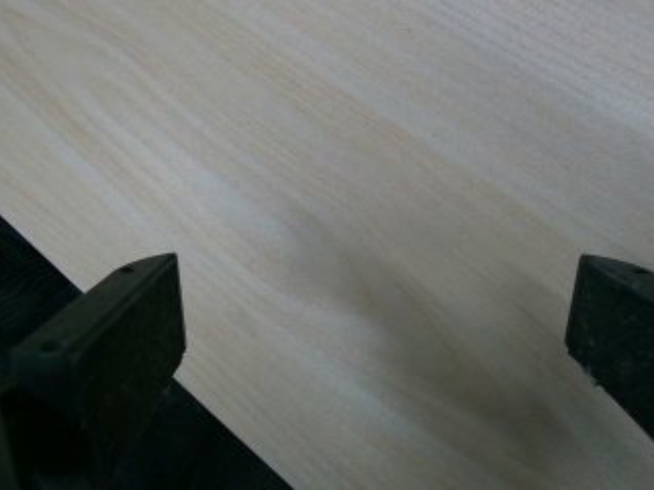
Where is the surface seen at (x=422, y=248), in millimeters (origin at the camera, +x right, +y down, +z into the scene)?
(27, 1, 124)

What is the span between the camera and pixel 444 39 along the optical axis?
0.389 ft

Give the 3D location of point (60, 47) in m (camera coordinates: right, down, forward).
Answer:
(-0.095, -0.070, 0.158)

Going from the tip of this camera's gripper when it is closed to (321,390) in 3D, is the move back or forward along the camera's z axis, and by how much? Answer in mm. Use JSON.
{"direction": "forward", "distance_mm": 24}

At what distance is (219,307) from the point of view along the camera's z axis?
0.476 ft

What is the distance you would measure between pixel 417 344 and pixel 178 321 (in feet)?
0.221

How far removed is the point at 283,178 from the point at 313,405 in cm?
7.1

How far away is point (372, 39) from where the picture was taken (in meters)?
0.125

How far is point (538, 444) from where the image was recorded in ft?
0.388

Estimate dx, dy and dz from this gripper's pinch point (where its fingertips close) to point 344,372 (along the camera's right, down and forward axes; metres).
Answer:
(-0.006, 0.030, 0.022)

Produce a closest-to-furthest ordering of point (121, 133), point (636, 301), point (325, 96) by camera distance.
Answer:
point (636, 301) → point (325, 96) → point (121, 133)

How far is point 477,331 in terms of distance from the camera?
0.121 m

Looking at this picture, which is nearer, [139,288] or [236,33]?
[139,288]

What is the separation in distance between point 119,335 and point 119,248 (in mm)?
95

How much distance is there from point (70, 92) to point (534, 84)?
5.98 inches

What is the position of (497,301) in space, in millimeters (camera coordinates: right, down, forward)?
(46, 15, 119)

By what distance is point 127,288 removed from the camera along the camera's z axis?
78mm

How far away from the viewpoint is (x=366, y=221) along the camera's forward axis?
0.129m

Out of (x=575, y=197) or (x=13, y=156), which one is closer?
(x=575, y=197)

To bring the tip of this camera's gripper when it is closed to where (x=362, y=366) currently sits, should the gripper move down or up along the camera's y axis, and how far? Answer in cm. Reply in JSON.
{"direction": "down", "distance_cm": 2.8}

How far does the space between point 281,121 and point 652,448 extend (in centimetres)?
13.4

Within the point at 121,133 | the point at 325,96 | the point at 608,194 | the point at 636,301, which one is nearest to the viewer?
the point at 636,301

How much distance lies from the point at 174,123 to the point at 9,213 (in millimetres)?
80

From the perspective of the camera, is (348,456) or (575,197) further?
(348,456)

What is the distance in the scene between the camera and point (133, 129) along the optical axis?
15.1 cm

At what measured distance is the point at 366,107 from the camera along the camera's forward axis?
126 mm

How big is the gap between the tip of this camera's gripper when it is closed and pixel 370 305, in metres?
0.020
